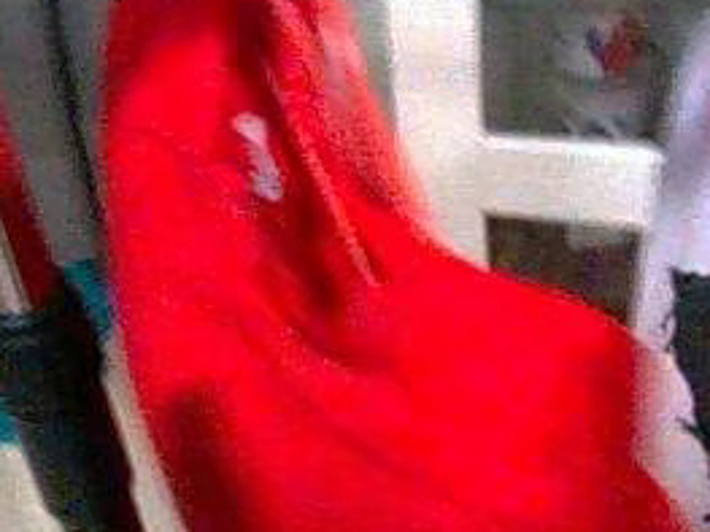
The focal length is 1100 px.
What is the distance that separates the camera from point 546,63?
0.751 meters

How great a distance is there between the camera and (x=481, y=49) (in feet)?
2.408

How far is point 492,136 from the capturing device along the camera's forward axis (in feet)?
2.513

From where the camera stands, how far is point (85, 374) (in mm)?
305

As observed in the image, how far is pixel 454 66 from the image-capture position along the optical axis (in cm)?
73.7

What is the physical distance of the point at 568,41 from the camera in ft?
2.450

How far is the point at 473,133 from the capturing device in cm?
76.6

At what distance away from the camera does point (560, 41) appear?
74.6 cm

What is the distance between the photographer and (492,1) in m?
0.724
